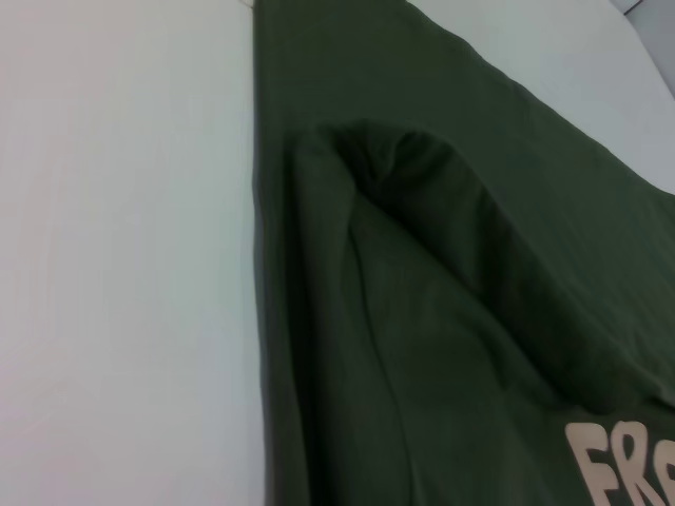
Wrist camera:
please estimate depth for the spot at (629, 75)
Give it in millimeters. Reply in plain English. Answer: Roughly 876 millimeters from the viewpoint.
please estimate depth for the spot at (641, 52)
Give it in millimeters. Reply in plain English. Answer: Roughly 1029 millimeters from the viewpoint.
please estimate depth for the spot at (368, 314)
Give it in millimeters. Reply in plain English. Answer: Roughly 266 millimeters from the viewpoint.
